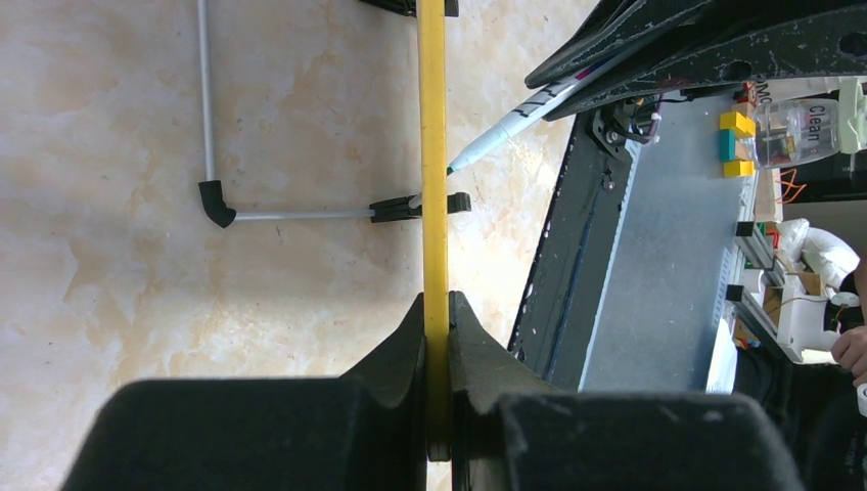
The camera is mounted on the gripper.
Ignoring horizontal offset, is the yellow strip at x=438, y=280 down or up from the marker at x=549, y=97 in the frame?
down
Based on the image, should the gripper go right or left to steer clear of the marker at x=549, y=97?
left
The yellow strip at x=438, y=280 is fixed in place. Closer to the camera or farther from it: which way does the marker at x=549, y=97 have to go to reach it?
closer
